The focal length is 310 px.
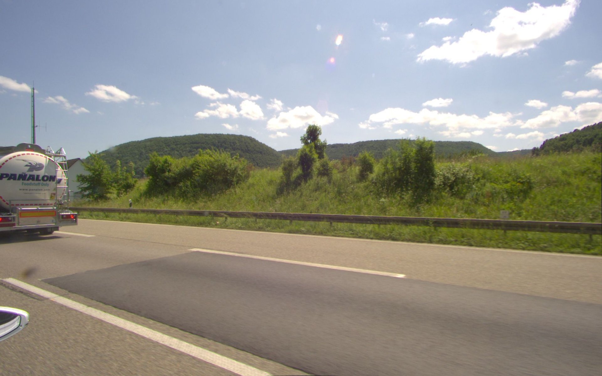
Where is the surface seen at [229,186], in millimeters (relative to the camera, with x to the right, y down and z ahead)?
(-5364, -521, 23089)

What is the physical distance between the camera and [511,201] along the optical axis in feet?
41.0

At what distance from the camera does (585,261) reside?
24.0ft

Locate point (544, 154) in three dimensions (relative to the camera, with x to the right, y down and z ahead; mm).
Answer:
(11577, -1782, 14661)

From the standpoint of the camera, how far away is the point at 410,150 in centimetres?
1642

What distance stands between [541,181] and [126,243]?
53.2 feet

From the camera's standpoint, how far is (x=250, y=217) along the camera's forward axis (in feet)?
47.7

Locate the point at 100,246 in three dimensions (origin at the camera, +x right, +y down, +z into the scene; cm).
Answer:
(-629, 158, 962)

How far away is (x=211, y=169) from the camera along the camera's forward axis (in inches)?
935

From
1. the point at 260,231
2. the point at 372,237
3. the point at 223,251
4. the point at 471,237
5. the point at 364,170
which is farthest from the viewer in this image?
the point at 364,170

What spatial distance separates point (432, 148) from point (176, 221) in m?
14.1

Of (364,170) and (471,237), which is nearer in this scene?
(471,237)

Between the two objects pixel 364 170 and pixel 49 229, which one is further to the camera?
pixel 364 170

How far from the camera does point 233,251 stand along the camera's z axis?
8681mm

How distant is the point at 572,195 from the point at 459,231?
585 cm

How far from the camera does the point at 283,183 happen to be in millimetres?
20224

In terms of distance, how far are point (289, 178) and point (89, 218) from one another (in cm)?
1409

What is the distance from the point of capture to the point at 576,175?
1284 centimetres

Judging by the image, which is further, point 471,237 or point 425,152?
point 425,152

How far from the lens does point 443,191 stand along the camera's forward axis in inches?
572

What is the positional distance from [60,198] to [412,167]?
50.7ft

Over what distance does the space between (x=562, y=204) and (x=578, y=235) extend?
364 cm

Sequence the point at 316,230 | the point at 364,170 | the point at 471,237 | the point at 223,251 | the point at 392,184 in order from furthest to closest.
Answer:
the point at 364,170 → the point at 392,184 → the point at 316,230 → the point at 471,237 → the point at 223,251
